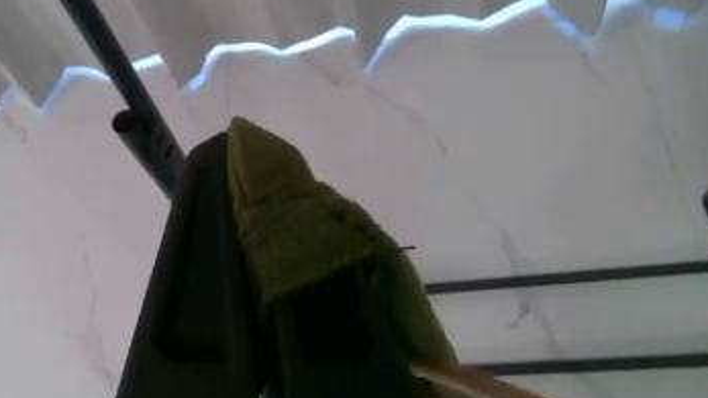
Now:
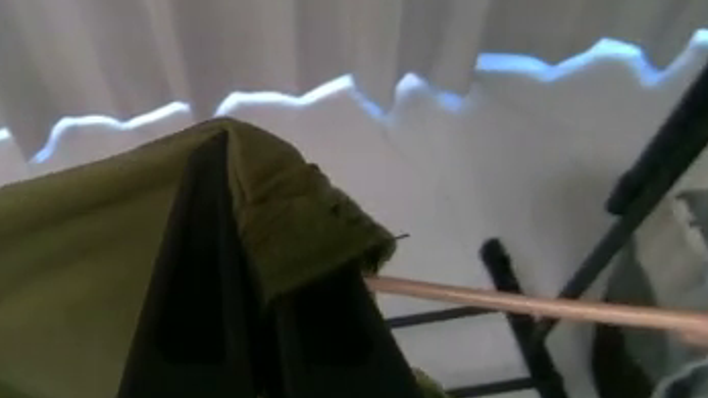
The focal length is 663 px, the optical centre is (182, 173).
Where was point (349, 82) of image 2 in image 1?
[543, 1]
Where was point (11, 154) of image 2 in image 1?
[164, 81]
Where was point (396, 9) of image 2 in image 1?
out of view
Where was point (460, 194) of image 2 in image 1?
[679, 133]
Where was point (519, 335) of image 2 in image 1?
out of view
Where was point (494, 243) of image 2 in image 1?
out of view
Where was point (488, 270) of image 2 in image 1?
out of view
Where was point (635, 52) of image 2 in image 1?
out of view
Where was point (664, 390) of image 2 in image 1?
out of view
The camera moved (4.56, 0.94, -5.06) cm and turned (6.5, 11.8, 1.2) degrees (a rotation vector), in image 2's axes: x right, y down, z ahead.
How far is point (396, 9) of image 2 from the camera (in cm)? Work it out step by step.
In image 1: out of view, so can't triangulate
Depth ≈ 125.6 cm
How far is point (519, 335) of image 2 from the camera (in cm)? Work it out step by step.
In image 1: out of view, so can't triangulate
Depth ≈ 115.7 cm
